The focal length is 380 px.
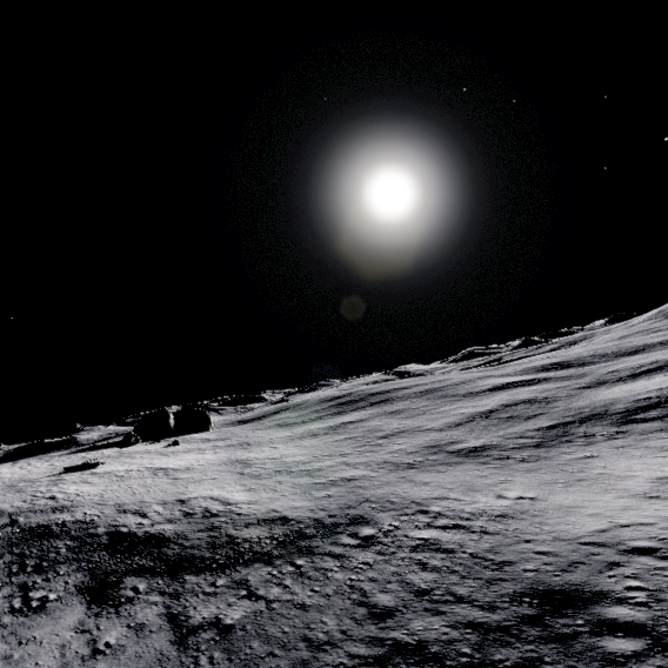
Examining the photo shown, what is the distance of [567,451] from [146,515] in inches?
1287

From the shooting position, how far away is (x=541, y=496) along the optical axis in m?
21.1

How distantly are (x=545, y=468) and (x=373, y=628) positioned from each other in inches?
697

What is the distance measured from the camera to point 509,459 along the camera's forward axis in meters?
29.2

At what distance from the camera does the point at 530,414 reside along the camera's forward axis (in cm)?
4227

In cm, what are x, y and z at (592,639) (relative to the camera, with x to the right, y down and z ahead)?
(772, 918, 1092)

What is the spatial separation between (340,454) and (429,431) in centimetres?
1146

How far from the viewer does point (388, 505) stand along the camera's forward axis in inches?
978

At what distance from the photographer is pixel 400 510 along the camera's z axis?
23528 millimetres

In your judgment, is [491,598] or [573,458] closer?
[491,598]

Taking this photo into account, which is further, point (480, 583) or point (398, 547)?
point (398, 547)

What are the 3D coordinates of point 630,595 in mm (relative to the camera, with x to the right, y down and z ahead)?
(9871, 8764, 12148)

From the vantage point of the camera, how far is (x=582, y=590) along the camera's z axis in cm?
1297

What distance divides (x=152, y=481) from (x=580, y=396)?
4966 centimetres

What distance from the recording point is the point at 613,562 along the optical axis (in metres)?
14.0

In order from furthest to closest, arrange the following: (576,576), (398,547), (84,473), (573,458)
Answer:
(84,473), (573,458), (398,547), (576,576)

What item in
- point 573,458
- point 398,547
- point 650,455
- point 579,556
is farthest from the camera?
point 573,458

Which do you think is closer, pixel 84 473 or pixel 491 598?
pixel 491 598

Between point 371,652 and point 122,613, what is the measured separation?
12718 mm

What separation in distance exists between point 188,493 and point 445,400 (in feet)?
162

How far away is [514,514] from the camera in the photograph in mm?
19776

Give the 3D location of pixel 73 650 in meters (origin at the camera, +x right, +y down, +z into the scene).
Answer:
(-11.02, 13.53, 15.92)

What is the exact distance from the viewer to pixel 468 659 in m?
11.5
